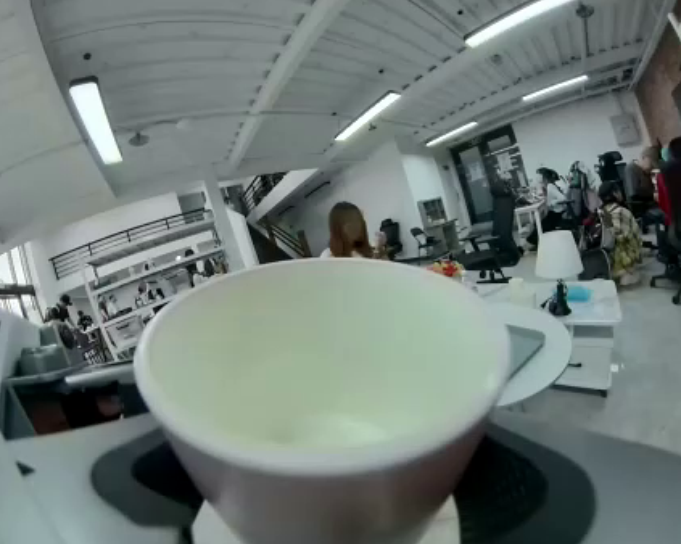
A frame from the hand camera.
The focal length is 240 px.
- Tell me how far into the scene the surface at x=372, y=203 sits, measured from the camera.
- 552.2 cm.
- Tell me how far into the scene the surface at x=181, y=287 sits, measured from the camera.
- 291.9 cm.
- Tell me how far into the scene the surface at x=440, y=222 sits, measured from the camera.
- 517.8 cm.
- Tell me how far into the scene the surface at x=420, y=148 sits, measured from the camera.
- 521.7 cm.
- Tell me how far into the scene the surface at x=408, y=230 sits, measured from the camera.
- 524.0 cm.
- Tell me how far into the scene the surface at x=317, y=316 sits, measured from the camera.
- 10.6 cm.
